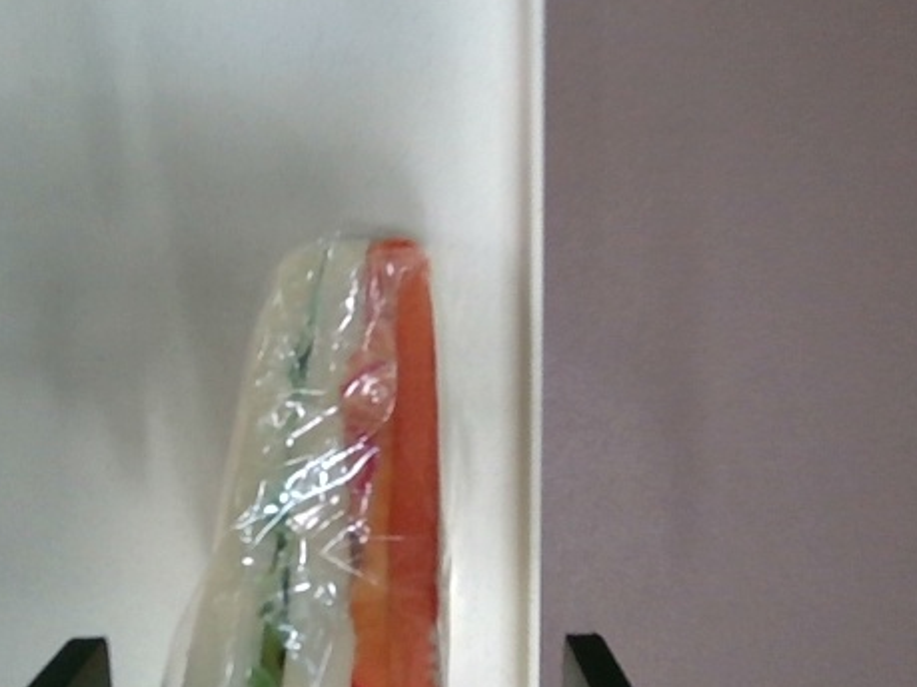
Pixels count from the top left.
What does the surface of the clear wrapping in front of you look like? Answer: It is shiny and crinkled, with bright streaks of reflected light.
How far left or right should I steer the arm to line up with the point at (332, 546)? Answer: 0.1 inches to the left
Tool tip moves 1 inch along its heading. Still short of the point at (332, 546) afterwards? Answer: no
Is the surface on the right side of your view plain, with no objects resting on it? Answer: Yes, the purplish-grey surface there has nothing resting on it.
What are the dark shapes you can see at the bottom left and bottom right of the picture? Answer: They are the black tips of your gripper's fingers.
